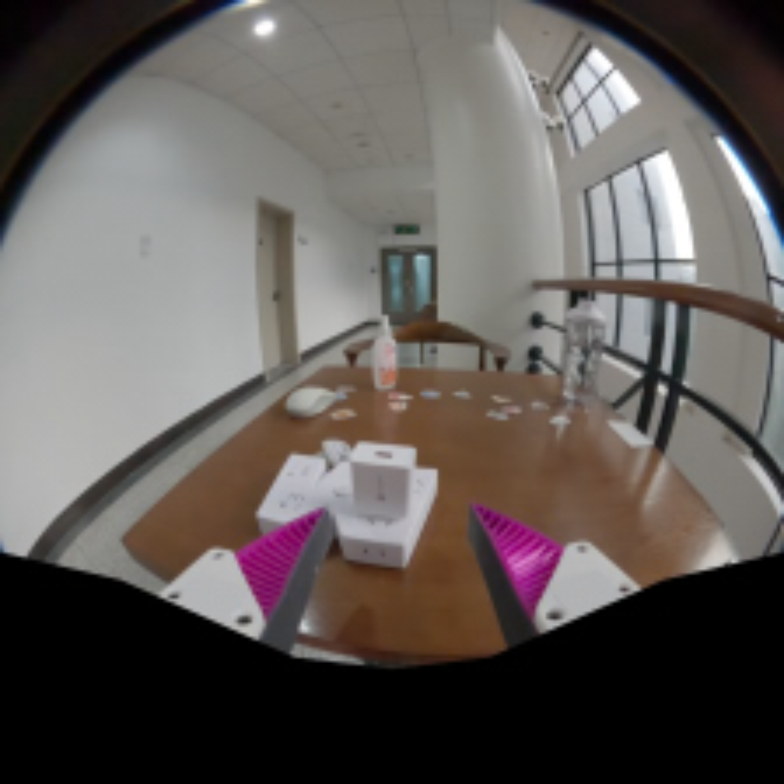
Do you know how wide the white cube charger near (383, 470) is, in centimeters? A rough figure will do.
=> 4 centimeters
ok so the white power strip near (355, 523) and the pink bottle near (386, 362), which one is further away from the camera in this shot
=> The pink bottle
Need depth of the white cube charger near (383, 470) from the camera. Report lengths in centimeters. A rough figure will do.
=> 20 centimeters
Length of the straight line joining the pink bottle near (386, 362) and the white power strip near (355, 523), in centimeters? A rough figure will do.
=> 41 centimeters
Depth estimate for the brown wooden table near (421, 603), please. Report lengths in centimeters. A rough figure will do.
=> 17 centimeters
